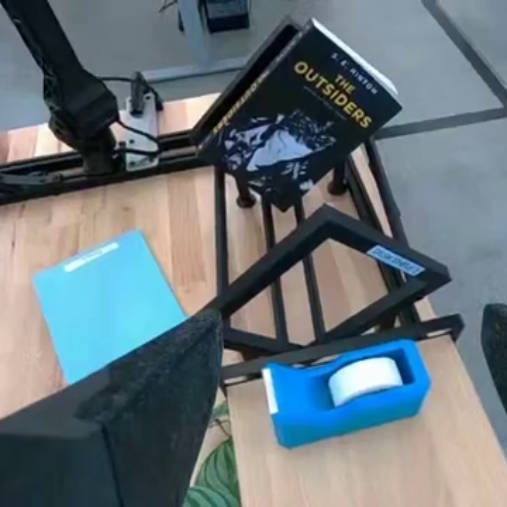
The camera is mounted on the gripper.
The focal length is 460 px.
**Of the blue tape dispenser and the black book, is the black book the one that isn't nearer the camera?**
Yes.

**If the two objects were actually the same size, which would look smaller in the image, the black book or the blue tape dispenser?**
The black book.

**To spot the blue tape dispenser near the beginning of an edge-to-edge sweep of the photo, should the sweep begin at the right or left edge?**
Right.

